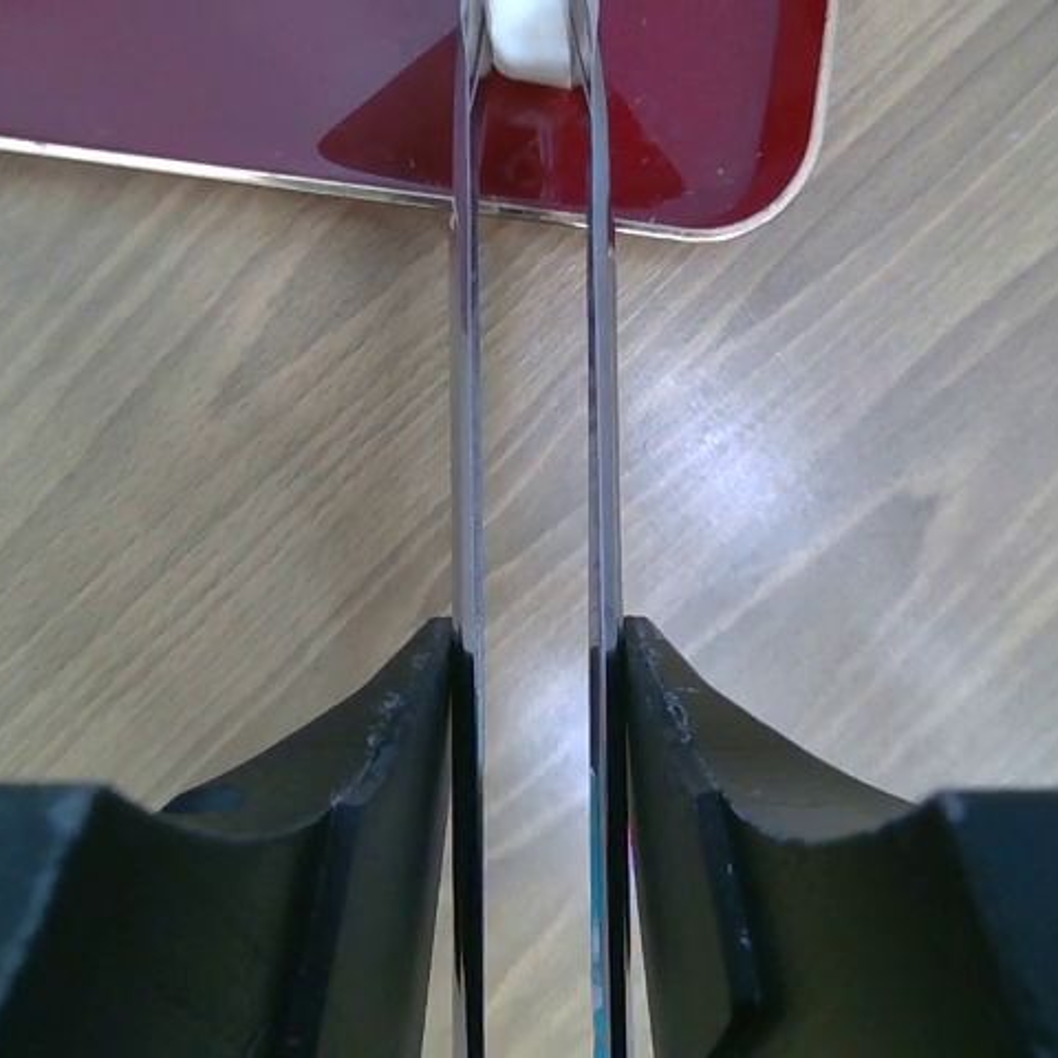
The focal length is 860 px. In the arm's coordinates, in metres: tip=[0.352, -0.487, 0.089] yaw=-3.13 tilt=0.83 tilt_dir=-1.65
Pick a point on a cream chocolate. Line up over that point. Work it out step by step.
Cream chocolate: pixel (534, 40)
Spot straight below the gripper: (514, 589)
Error right in the picture ≈ 0.004 m
Error up in the picture ≈ 0.123 m
Picture right, in the arm's axes = (cos(yaw), sin(yaw)) = (cos(-3.13), sin(-3.13)) = (-1.000, -0.012)
Picture up, in the arm's axes = (-sin(yaw), cos(yaw)) = (0.012, -1.000)
Move = error right × picture right + error up × picture up = 0.004 × (-1.000, -0.012) + 0.123 × (0.012, -1.000) = (-0.003, -0.123) m
Goal = tip + move = (0.352, -0.487) + (-0.003, -0.123) = (0.349, -0.610) m
Length of the move = √((-0.003)² + (-0.123)²) = 0.123 m
Lined up already (within 0.02 m)? 0.123 ≥ 0.02, so no
